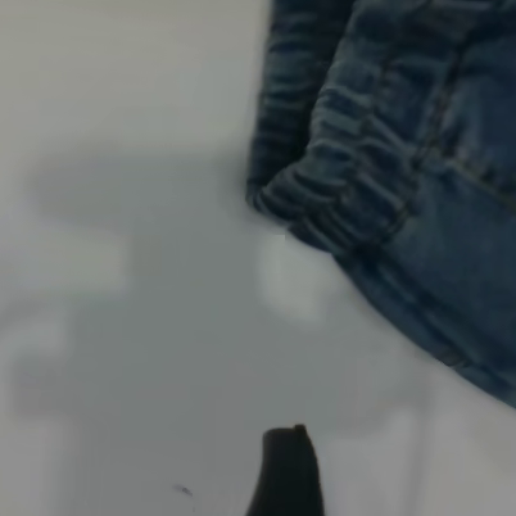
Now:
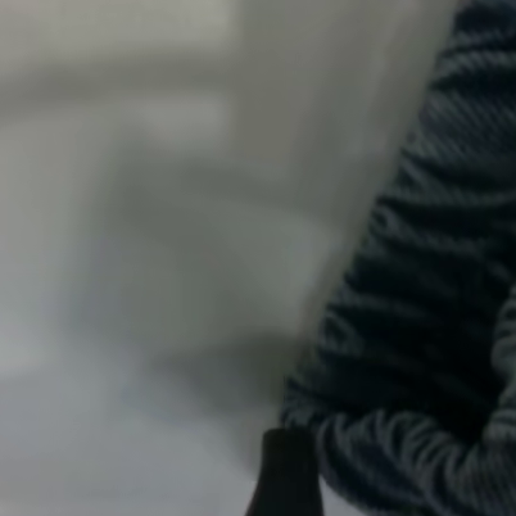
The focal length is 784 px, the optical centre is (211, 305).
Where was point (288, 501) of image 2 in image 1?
on the gripper
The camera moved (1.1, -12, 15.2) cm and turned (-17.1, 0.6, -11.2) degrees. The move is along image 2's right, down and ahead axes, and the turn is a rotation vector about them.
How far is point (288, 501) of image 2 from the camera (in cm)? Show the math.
In image 1: it moves with the camera, so can't triangulate
Estimated depth ≈ 10.3 cm
